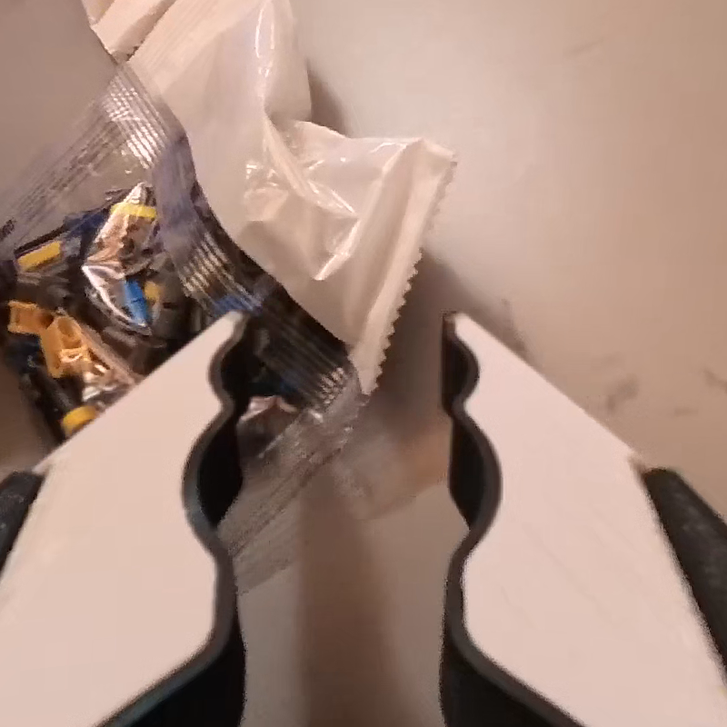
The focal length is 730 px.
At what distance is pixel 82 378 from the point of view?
18.4 cm

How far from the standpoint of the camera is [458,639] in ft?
0.235

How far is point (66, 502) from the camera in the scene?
0.289 ft

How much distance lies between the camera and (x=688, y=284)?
0.152 m

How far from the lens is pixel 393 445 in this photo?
162mm

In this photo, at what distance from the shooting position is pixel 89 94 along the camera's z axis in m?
0.238

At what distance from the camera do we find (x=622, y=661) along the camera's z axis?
7.0 centimetres
